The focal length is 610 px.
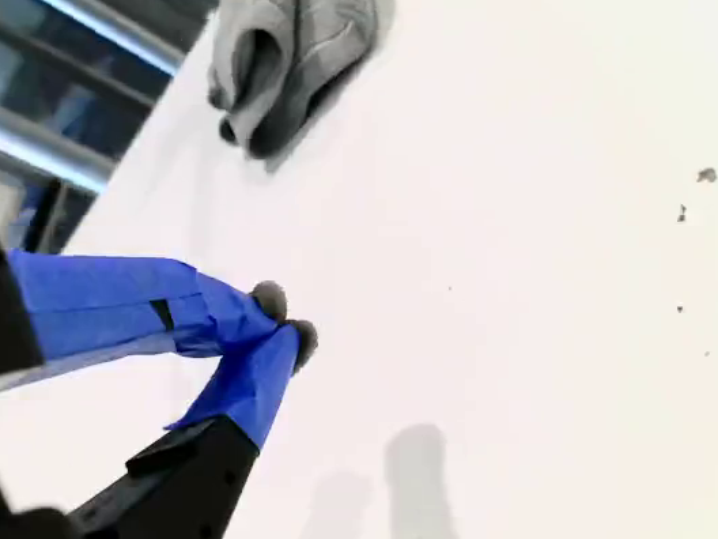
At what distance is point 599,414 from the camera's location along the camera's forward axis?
10.3 centimetres

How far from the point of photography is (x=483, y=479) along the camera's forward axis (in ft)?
0.38

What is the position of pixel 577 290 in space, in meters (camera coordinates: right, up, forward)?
(0.040, -0.004, 0.116)

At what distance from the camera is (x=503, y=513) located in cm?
11.1

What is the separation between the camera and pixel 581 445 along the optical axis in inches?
4.10

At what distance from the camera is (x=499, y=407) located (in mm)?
120

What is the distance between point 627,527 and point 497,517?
0.03m

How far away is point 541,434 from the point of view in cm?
11.1

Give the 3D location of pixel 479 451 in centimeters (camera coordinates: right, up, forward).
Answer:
(2.3, -3.5, 12.0)

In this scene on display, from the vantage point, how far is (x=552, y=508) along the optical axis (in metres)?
0.10

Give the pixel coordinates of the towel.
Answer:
(299, 37)

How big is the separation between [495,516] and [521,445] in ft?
0.04

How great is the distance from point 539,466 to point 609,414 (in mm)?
16

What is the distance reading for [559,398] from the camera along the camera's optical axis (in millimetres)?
110
